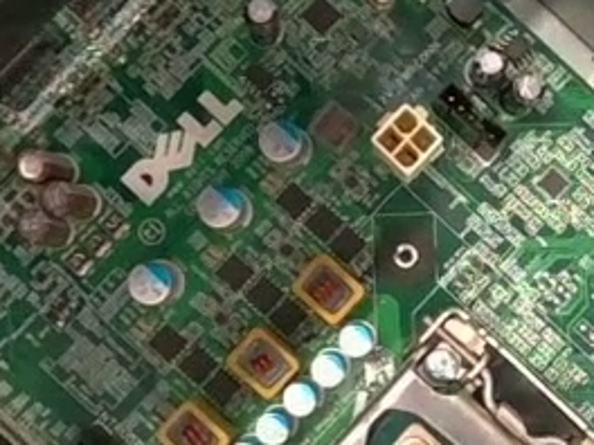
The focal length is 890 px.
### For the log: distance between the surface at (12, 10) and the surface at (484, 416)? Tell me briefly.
Somewhere around 4.1 inches.

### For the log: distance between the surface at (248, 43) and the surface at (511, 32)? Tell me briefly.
Somewhere around 2.1 inches.

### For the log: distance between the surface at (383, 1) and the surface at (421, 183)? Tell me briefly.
Somewhere around 1.4 inches.

